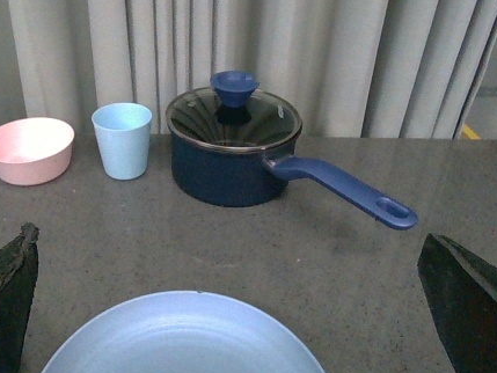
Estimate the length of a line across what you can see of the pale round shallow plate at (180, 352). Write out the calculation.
Real size ~ 19.7 cm
Edge pixels: (56, 353), (311, 353)
Size in the image = 311 - 56 = 255 px
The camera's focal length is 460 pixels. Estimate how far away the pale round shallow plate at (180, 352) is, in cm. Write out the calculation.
Distance = focal length * real size / size in the image = 460 * 19.7 / 255 = 35.5 cm
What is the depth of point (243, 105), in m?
0.60
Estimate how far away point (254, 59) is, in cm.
69.6
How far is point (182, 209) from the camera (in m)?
0.56
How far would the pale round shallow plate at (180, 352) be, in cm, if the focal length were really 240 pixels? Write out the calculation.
Distance = focal length * real size / size in the image = 240 * 19.7 / 255 = 18.5 cm
